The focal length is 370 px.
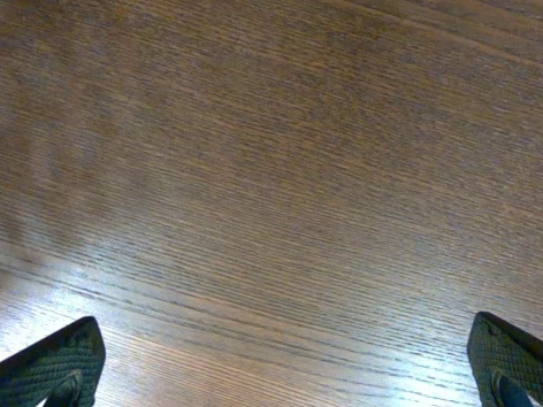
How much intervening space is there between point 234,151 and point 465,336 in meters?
0.14

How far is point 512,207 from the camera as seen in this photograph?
0.15 m

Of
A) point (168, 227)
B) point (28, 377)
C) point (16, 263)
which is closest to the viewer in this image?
point (28, 377)

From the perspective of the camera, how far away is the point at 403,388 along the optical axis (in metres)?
0.18

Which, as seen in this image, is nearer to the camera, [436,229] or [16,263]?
[436,229]

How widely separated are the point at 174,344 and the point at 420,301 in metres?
0.13

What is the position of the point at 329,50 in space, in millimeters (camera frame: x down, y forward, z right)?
(-59, 141, 22)

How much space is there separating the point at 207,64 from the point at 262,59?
0.074 ft

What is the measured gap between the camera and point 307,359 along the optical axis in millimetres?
189

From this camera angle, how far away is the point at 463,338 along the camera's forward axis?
170 millimetres

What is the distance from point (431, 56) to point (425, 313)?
111 mm

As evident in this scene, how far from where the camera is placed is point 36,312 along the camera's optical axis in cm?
21.0

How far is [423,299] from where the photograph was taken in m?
0.17

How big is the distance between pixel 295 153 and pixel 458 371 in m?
0.13

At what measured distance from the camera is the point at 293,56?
0.474 ft

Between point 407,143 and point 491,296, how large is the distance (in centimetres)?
8.0

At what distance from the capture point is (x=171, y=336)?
0.20 m

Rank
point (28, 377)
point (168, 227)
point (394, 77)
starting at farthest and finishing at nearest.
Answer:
point (168, 227), point (394, 77), point (28, 377)

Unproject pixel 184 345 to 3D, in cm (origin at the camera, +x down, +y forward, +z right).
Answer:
(7.5, 20.0, -4.6)

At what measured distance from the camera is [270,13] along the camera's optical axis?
0.14 meters

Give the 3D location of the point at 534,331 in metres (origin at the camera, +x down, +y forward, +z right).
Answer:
(0.058, 0.163, 0.120)

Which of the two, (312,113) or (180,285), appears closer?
(312,113)

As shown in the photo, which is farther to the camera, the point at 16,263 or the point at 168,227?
the point at 16,263
